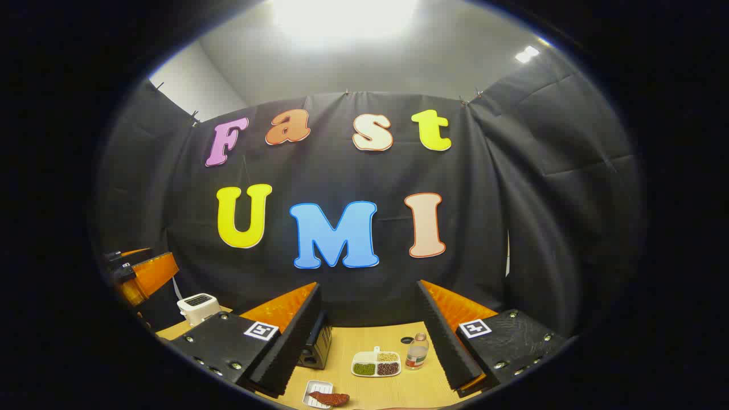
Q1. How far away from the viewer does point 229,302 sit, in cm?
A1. 59.3 centimeters.

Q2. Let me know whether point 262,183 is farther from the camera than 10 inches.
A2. Yes

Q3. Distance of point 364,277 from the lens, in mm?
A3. 672 millimeters or so.

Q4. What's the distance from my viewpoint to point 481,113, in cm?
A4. The depth is 74.2 centimeters.

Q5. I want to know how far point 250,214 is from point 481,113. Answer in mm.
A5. Somewhere around 1324 millimeters.

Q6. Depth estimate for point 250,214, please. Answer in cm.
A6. Estimated at 66.8 centimeters.

